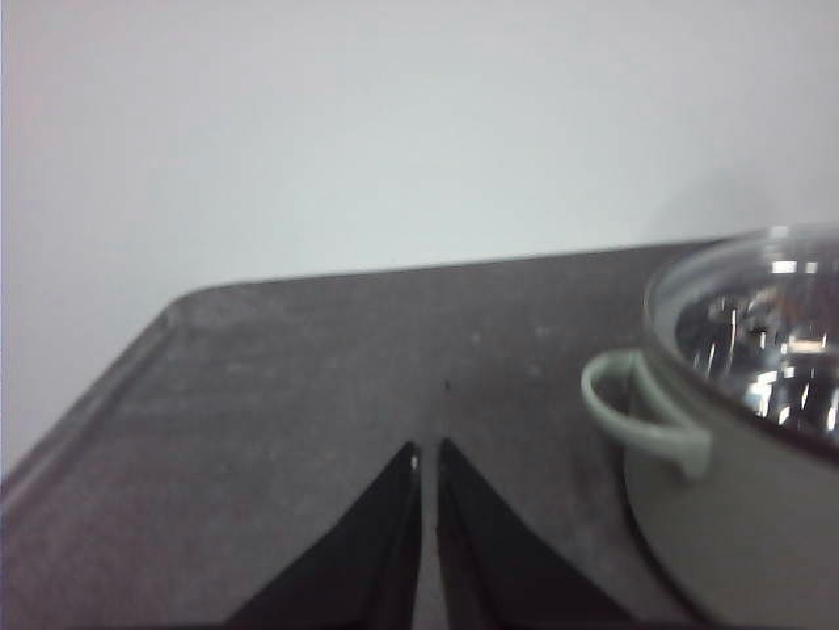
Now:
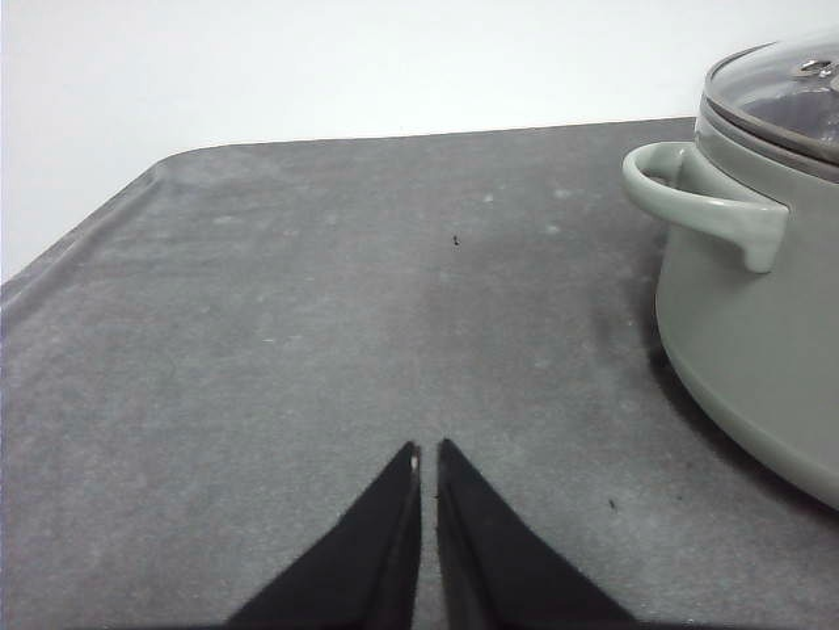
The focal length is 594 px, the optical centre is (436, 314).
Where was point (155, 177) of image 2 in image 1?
[169, 322]
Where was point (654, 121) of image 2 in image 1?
[622, 250]
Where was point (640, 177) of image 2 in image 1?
[593, 402]
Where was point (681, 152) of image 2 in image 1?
[629, 362]
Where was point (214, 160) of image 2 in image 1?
[222, 299]
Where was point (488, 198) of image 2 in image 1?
[475, 338]
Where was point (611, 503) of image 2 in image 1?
out of view
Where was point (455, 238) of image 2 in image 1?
[447, 382]
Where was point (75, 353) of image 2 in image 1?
[106, 521]
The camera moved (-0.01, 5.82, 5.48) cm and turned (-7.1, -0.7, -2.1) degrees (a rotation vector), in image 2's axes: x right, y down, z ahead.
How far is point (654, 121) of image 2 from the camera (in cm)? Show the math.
In image 1: (622, 250)
Lens distortion: small
Corrected for the turn = (622, 250) rotated by (7.1, 0.7, 2.1) degrees = (638, 181)
Parallax in y = 181 - 121 = 60 px
Pixels from centre = 181 - 314 = -133 px
Depth = (focal length * move down - pixels from centre * move ahead) / parallax = (594 * 5.82 - (-133) * 5.48) / 60 = (3457.08 - (-728.84)) / 60 = 4185.92 / 60 = 69.8 cm
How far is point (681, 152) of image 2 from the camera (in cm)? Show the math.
In image 1: (629, 362)
Lens distortion: small
Corrected for the turn = (629, 362) rotated by (7.1, 0.7, 2.1) degrees = (636, 296)
Parallax in y = 296 - 152 = 144 px
Pixels from centre = 296 - 314 = -18 px
Depth = (focal length * move down - pixels from centre * move ahead) / parallax = (594 * 5.82 - (-18) * 5.48) / 144 = (3457.08 - (-98.64)) / 144 = 3555.72 / 144 = 24.7 cm
